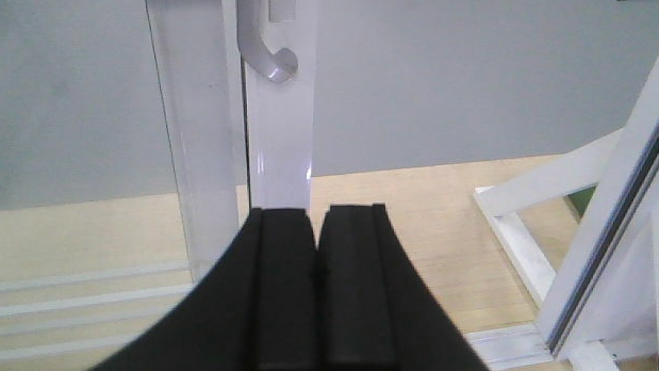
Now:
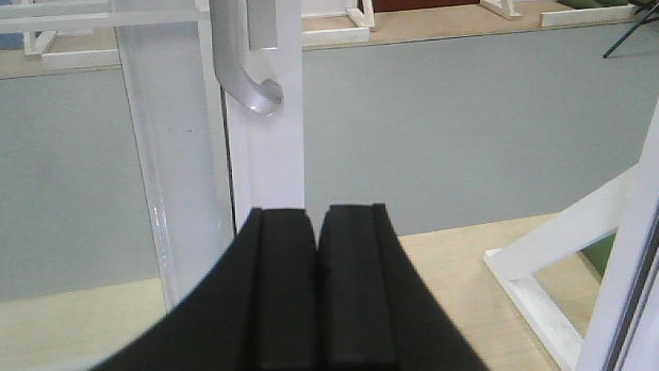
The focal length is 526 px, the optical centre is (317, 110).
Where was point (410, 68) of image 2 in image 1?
[421, 0]
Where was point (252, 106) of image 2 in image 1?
[269, 75]
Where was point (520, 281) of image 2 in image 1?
[504, 218]
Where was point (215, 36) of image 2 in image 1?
[239, 14]
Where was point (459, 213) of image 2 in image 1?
[455, 150]
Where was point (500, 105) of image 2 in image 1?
[508, 44]
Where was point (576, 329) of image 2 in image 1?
[550, 264]
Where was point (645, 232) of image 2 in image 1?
[622, 191]
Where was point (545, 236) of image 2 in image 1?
[532, 180]
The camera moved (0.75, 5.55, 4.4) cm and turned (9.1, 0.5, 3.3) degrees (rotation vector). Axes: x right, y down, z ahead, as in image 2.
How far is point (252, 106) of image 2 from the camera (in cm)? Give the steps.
Same point in image 1: (269, 75)
Lens distortion: small
Corrected for the turn = (269, 75) rotated by (-9.1, -0.5, -3.3) degrees = (265, 162)
Disparity in y = 162 - 106 = 56 px
Pixels from centre = 162 - 110 = 52 px
Depth = (focal length · move down - pixels from centre · move ahead) / disparity = (526 · 5.55 - 52 · 4.4) / 56 = (2919.3 - 228.8) / 56 = 2690.5 / 56 = 48.0 cm
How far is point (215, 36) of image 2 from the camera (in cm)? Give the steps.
Same point in image 1: (239, 14)
Lens distortion: small
Corrected for the turn = (239, 14) rotated by (-9.1, -0.5, -3.3) degrees = (233, 103)
Disparity in y = 103 - 36 = 67 px
Pixels from centre = 103 - 110 = -7 px
Depth = (focal length · move down - pixels from centre · move ahead) / disparity = (526 · 5.55 - (-7) · 4.4) / 67 = (2919.3 - (-30.8)) / 67 = 2950.1 / 67 = 44.0 cm
